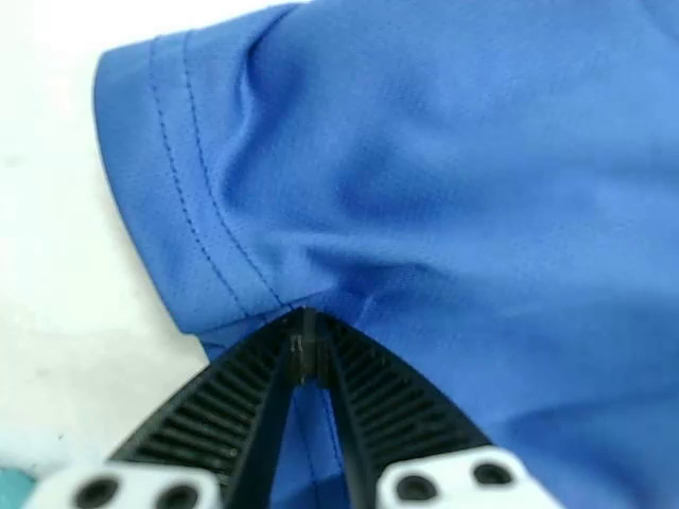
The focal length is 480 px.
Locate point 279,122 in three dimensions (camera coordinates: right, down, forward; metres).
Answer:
(-0.014, -0.032, 0.118)

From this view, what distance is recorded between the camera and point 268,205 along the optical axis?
0.121m

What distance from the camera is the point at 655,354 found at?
13.5cm

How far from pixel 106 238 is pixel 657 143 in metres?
0.146

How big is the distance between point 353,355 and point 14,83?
0.109 m

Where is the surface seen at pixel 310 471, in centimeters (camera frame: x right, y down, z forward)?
(-0.8, 6.0, 13.3)

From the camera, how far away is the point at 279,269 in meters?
0.122

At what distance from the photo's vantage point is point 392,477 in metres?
0.073

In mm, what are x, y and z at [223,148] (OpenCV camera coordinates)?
(-28, -26, 117)

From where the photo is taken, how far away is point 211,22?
11.5 centimetres

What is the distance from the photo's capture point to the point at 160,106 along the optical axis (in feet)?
0.374

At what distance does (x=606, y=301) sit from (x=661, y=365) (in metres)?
0.027

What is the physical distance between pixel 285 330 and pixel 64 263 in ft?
0.212

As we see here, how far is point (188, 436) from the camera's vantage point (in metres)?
0.083

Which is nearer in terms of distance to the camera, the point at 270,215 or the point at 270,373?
the point at 270,373

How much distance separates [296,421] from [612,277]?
93 millimetres

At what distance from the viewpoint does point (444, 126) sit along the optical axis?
119mm

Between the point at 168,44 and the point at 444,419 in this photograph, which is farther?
the point at 168,44

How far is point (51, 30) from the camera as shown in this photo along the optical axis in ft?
0.386

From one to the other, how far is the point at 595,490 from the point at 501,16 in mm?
133
